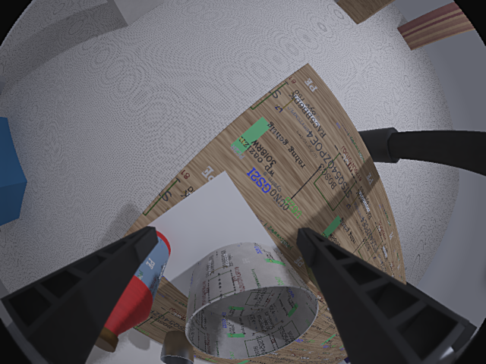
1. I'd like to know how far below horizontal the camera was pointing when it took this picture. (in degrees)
About 77 degrees.
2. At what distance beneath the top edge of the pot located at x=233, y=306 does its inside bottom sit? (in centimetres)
About 11 centimeters.
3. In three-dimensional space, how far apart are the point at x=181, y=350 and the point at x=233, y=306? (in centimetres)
About 17 centimeters.
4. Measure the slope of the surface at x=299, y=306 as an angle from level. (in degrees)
About 90 degrees.
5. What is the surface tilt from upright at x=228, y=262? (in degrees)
About 0 degrees.
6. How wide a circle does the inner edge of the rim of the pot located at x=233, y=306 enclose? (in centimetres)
About 19 centimeters.
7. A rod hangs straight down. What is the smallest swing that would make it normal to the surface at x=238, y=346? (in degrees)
About 90 degrees.
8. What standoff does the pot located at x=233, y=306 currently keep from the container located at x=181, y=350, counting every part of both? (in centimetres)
About 11 centimeters.
